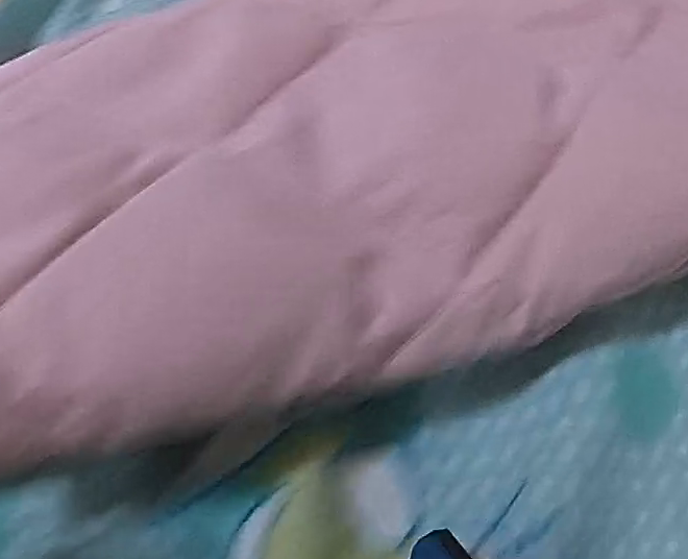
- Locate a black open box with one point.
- I can't find the black open box in this picture.
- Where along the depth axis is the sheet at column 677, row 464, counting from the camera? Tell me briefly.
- The depth is 11.2 cm.
